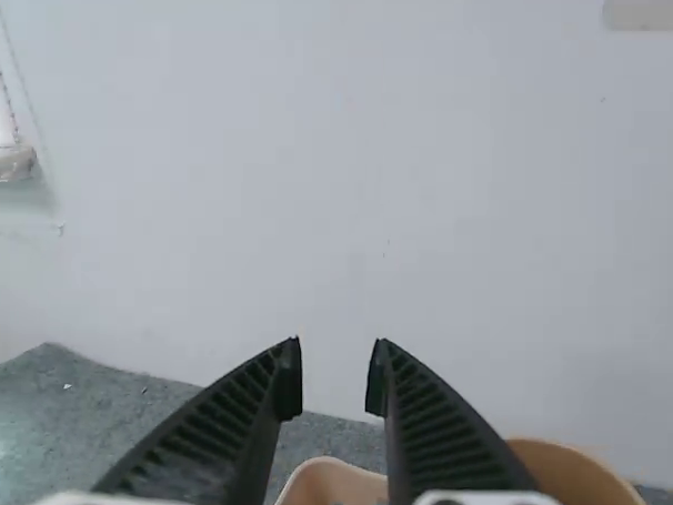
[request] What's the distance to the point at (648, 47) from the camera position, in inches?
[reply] 11.4 in
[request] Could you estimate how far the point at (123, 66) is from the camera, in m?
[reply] 0.407 m
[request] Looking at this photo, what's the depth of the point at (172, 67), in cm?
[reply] 39.3 cm
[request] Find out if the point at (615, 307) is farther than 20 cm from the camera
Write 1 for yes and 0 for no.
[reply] 1
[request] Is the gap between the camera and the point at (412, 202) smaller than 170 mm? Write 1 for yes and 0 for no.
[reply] 0
